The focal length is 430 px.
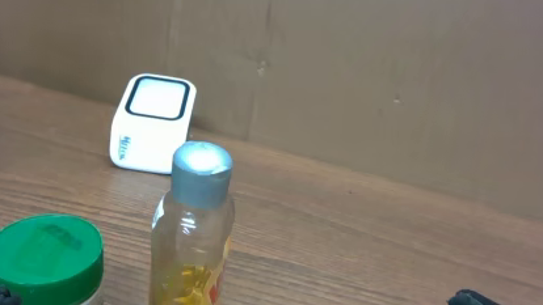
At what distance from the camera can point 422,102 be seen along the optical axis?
0.58 meters

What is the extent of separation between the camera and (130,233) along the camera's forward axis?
1.313 feet

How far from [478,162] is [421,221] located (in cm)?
13.7

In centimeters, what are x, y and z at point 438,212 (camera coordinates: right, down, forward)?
(21.3, 7.8, 56.0)

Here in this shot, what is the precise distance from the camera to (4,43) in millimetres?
716

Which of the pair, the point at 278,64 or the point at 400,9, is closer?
the point at 400,9

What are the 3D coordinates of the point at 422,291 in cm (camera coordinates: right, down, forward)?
(14.2, 13.1, 40.9)

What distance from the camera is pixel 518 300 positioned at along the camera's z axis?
1.400ft

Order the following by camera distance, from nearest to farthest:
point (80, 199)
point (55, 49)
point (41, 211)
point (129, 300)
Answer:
point (129, 300)
point (41, 211)
point (80, 199)
point (55, 49)

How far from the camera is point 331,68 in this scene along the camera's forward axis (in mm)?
594

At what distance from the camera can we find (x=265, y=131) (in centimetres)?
65.0

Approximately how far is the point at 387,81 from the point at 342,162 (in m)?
0.13

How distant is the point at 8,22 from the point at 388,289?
72.5 cm

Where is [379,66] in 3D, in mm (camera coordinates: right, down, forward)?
(143, -116, 579)

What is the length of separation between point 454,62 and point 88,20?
54.1cm

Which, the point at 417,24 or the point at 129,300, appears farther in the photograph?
the point at 417,24

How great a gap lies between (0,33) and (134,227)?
21.08 inches

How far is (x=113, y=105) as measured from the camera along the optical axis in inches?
27.09

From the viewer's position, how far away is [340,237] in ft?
1.52

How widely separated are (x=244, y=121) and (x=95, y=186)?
0.26 m

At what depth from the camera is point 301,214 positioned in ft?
1.62

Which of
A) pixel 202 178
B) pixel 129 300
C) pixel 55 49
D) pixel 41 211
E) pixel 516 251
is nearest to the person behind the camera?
pixel 202 178

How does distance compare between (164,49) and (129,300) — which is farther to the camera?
(164,49)
